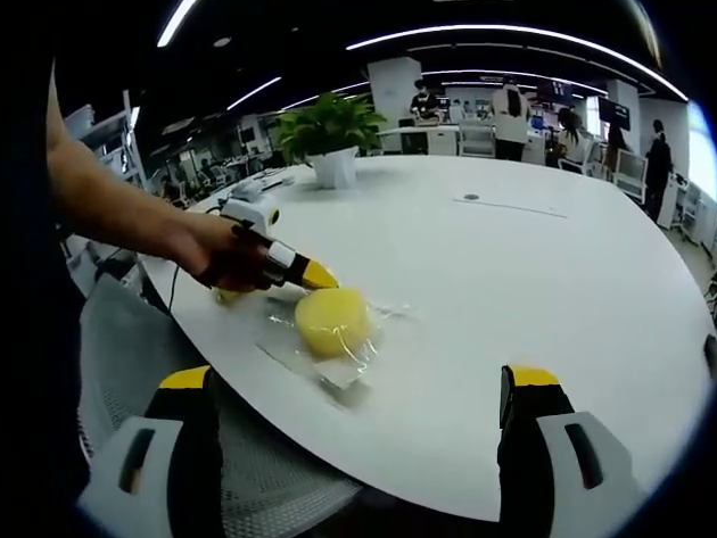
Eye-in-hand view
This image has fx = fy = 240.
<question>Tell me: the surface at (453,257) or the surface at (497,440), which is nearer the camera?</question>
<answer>surface at (497,440)</answer>
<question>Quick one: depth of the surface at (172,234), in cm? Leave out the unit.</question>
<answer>21.6</answer>
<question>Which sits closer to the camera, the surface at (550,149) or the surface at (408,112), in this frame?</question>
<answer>surface at (550,149)</answer>
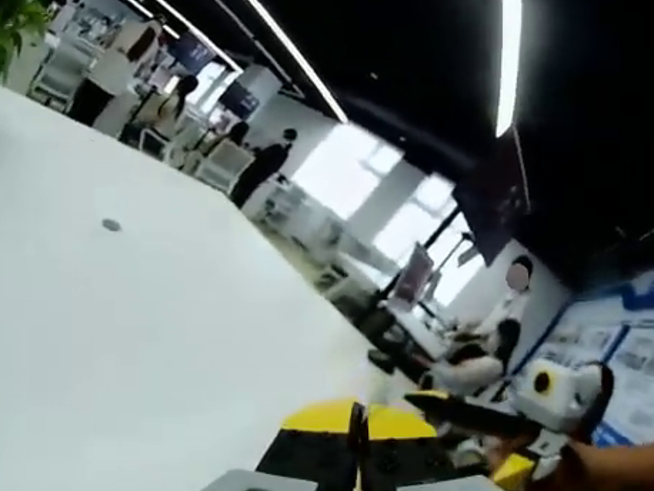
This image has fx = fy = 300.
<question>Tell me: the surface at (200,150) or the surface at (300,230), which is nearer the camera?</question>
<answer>surface at (200,150)</answer>
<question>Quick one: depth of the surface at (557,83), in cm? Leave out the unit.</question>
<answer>153.3</answer>
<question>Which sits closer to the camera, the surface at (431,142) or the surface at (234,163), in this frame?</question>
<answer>surface at (234,163)</answer>
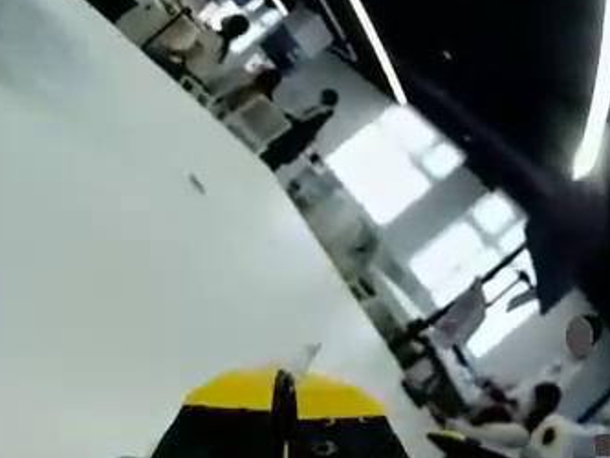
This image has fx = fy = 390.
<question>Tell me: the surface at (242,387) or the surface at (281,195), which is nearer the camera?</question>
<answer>surface at (242,387)</answer>
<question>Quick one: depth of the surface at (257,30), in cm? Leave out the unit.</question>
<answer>519.8</answer>
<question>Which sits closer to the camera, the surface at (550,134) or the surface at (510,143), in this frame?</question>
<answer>surface at (550,134)</answer>
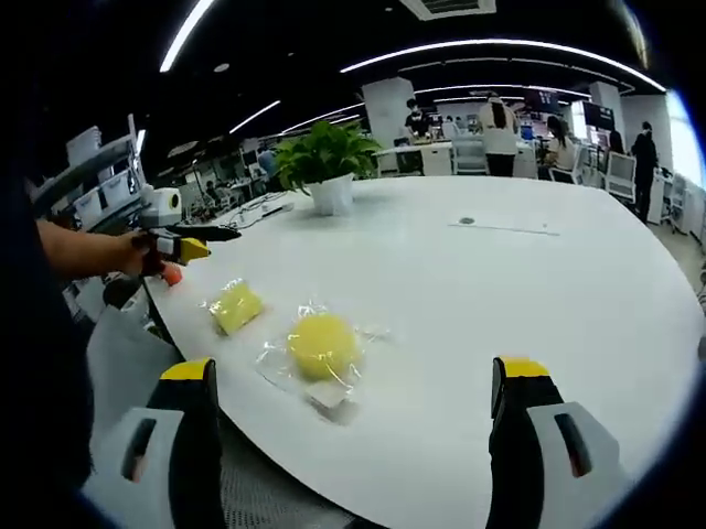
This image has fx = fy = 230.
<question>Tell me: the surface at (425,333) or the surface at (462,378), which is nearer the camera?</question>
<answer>surface at (462,378)</answer>
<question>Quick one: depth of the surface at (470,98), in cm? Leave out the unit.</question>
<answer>420.8</answer>
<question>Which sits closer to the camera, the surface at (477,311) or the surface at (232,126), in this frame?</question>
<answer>surface at (477,311)</answer>
